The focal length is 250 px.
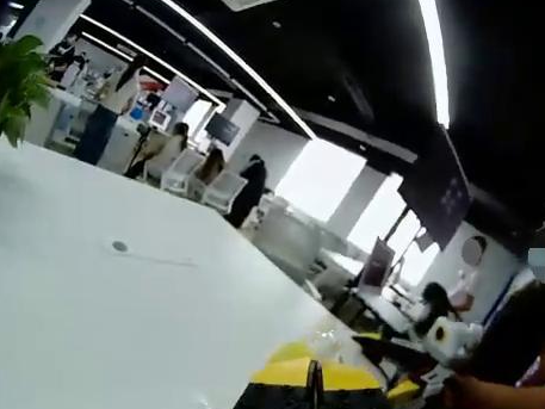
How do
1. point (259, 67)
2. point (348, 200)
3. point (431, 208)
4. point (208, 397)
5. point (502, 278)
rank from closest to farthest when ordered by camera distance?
1. point (208, 397)
2. point (431, 208)
3. point (502, 278)
4. point (259, 67)
5. point (348, 200)

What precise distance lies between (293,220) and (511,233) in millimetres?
3462

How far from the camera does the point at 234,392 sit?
0.30 metres

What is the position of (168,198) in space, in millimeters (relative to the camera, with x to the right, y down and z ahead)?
(-444, -36, 1015)

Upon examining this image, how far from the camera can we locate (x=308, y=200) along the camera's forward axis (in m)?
5.13

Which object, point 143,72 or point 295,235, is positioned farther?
point 143,72

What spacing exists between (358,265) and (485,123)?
225.7cm

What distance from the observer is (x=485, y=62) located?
1.23m

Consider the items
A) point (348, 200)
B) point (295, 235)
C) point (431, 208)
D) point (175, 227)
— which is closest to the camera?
point (175, 227)

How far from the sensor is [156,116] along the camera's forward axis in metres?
2.88

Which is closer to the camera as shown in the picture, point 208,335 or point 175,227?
point 208,335

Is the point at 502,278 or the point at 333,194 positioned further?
the point at 333,194

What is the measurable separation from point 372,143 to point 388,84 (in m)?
1.45

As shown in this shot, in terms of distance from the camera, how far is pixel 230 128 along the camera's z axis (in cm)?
349.8

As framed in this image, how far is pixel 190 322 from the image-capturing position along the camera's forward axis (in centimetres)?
40.7

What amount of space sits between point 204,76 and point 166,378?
741.9cm

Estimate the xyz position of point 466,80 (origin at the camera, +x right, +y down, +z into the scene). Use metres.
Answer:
(1.644, -1.223, 1.569)

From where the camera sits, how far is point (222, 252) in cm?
82.7

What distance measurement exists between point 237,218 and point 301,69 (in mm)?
2416

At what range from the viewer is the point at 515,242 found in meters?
2.58

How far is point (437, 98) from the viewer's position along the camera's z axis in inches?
65.35

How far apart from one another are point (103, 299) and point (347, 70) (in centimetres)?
334.8

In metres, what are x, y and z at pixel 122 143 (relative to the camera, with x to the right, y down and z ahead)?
(-1.768, -0.756, 2.512)
